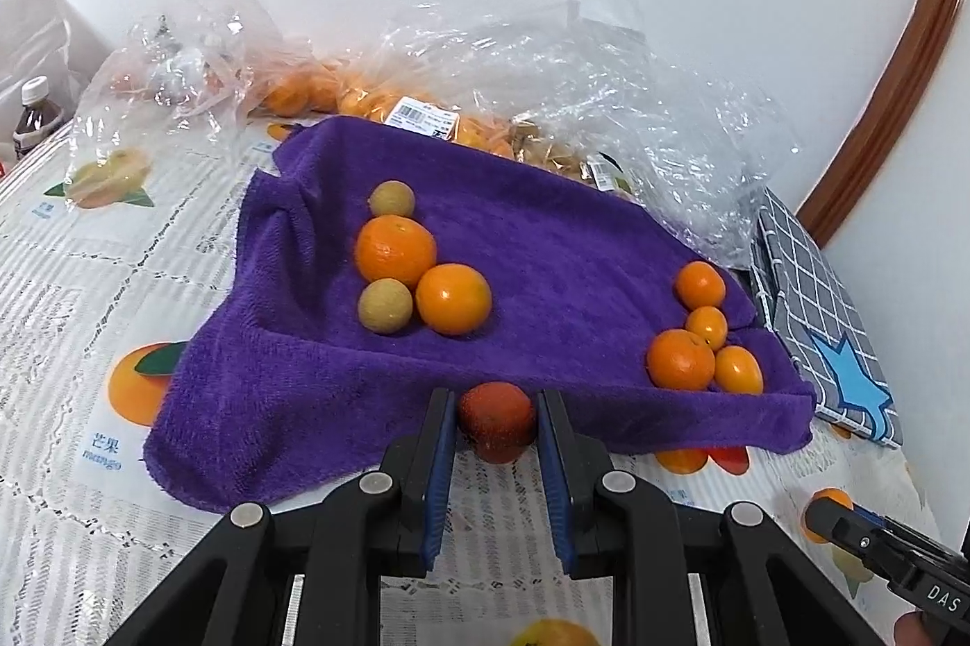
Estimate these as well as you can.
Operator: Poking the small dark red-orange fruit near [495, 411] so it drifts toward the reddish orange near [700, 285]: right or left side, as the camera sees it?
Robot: Left
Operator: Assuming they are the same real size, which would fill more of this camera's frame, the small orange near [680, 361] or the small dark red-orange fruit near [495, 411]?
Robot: The small dark red-orange fruit
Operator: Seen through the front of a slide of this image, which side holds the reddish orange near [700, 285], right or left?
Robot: Right
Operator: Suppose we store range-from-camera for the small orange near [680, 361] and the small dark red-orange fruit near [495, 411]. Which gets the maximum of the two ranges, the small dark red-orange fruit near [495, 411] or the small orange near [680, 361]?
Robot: The small orange
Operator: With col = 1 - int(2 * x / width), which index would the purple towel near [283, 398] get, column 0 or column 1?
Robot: Column 1
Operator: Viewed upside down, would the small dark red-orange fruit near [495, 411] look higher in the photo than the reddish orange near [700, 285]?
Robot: Yes
